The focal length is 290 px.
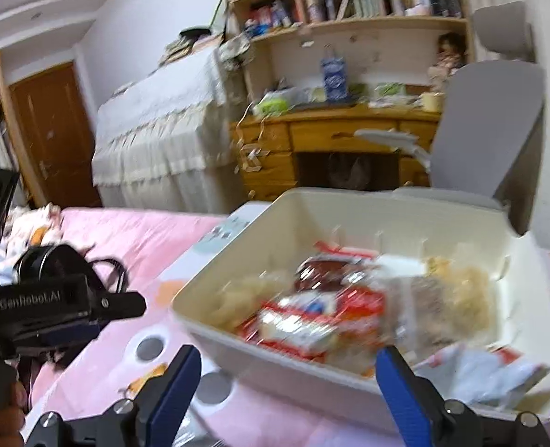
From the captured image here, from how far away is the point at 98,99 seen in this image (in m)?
2.589

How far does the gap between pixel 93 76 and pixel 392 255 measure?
3.538 metres

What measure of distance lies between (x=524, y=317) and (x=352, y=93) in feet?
5.177

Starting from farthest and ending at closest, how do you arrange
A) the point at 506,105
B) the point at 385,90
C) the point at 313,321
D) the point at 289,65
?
the point at 289,65, the point at 385,90, the point at 506,105, the point at 313,321

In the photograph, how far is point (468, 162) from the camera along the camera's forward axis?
0.621 metres

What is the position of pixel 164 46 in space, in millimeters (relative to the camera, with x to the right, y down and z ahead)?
(-893, -1475, 1874)

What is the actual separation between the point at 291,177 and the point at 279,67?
0.823 metres

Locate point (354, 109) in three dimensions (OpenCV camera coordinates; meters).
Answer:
(0.344, -0.522, 1.178)

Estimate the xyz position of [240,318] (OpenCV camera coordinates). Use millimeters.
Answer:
(-32, 86, 248)

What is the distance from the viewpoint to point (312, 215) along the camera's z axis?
392 millimetres

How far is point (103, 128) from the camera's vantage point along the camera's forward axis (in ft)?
6.733

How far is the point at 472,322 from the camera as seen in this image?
20.0 centimetres

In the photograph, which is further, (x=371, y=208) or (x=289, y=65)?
(x=289, y=65)

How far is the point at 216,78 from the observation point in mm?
1411

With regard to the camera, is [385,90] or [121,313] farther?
[385,90]

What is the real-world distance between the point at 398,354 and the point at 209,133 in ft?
5.000

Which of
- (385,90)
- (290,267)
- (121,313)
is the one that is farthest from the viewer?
(385,90)

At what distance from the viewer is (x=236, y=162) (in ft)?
5.281

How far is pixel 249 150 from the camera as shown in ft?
4.653

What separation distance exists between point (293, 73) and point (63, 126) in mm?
2665

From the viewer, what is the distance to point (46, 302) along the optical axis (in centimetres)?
10.2

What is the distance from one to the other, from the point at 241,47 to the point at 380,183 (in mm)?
1088
